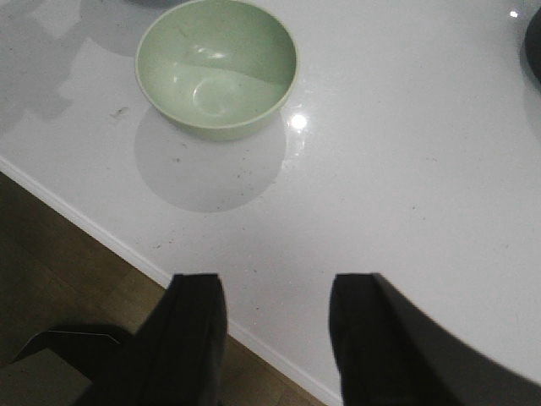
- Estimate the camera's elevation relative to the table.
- The lens's height over the table is 0.34 m.
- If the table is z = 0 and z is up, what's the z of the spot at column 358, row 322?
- Measured up from the table, the spot at column 358, row 322 is at 0.24 m.
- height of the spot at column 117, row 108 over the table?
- The spot at column 117, row 108 is 0.00 m above the table.
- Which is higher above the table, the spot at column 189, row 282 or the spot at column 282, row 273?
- The one that's higher is the spot at column 189, row 282.
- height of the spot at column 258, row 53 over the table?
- The spot at column 258, row 53 is 0.03 m above the table.
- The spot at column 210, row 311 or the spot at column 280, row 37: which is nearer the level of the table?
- Of the spot at column 210, row 311 and the spot at column 280, row 37, the spot at column 280, row 37 is lower.
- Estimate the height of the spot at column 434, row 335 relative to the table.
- Relative to the table, the height of the spot at column 434, row 335 is 0.25 m.
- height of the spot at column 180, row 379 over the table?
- Relative to the table, the height of the spot at column 180, row 379 is 0.25 m.
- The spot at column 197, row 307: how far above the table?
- Relative to the table, the height of the spot at column 197, row 307 is 0.24 m.
